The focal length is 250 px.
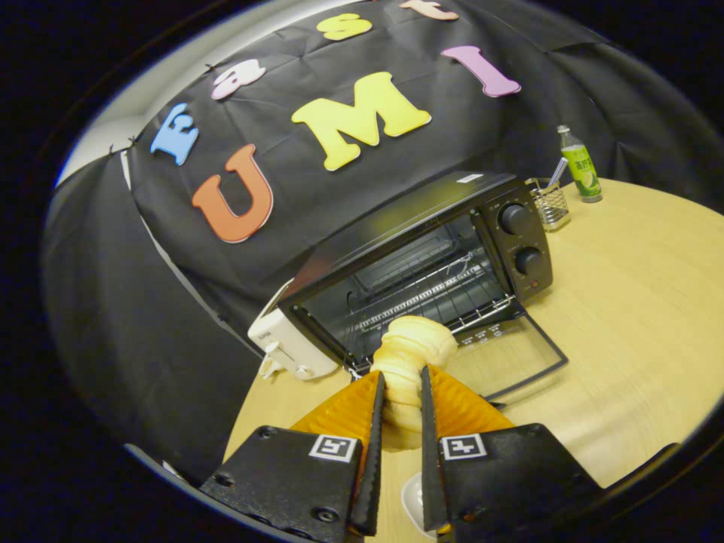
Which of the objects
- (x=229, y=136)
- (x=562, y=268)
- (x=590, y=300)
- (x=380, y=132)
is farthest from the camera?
(x=229, y=136)

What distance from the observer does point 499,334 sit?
0.265m

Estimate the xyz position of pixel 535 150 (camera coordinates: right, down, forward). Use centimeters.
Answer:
(49.0, -43.2, 51.6)

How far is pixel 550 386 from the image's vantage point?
0.538 feet

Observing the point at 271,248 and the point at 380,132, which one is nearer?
the point at 380,132

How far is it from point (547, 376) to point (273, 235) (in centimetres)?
74.6

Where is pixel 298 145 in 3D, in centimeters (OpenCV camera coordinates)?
(-20.6, -42.7, 63.0)

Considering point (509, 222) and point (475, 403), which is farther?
point (509, 222)

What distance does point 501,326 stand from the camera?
0.273 metres

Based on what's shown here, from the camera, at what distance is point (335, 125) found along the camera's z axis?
598 mm

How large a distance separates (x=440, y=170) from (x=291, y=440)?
2.233ft

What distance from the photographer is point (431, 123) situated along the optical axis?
54.8 centimetres

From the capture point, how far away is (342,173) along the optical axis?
63.1 centimetres

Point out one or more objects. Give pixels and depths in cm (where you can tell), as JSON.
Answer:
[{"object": "white dish", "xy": [415, 501]}, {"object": "wire mesh holder", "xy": [550, 203]}, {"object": "wooden table", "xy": [654, 301]}, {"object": "wire rack", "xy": [435, 298]}, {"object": "green bottle", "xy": [581, 167], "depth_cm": 29.8}, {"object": "pale braided bread roll", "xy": [412, 351]}]

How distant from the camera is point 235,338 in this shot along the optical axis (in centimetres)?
86.7

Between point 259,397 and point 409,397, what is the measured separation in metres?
0.559

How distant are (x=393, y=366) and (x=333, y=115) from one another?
75.9cm

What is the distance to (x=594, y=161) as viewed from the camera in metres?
0.462
